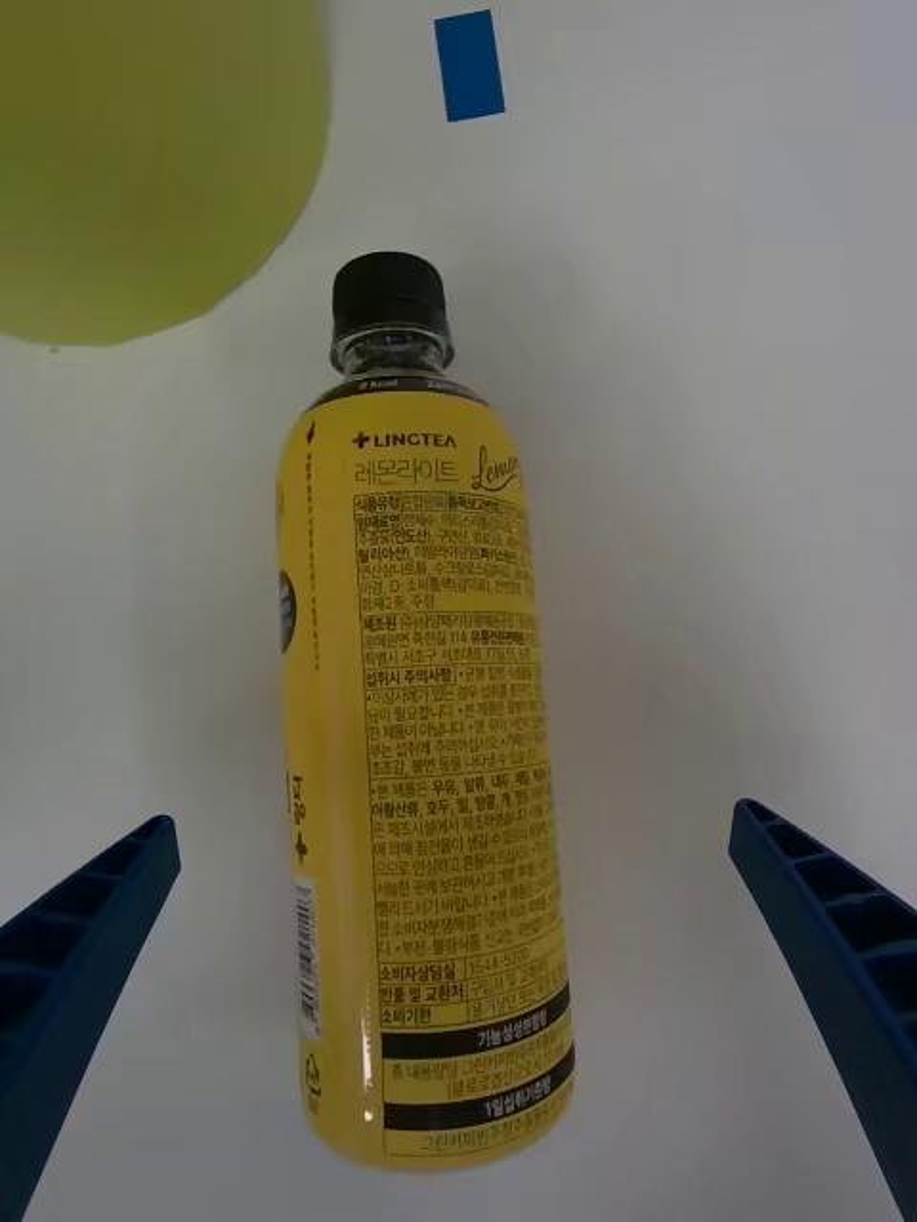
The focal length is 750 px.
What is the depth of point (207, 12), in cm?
16.3
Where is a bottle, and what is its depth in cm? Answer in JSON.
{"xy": [430, 764], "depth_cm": 15.4}
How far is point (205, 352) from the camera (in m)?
0.238
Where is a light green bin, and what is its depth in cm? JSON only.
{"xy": [134, 155], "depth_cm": 17.4}
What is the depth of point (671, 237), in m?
0.231
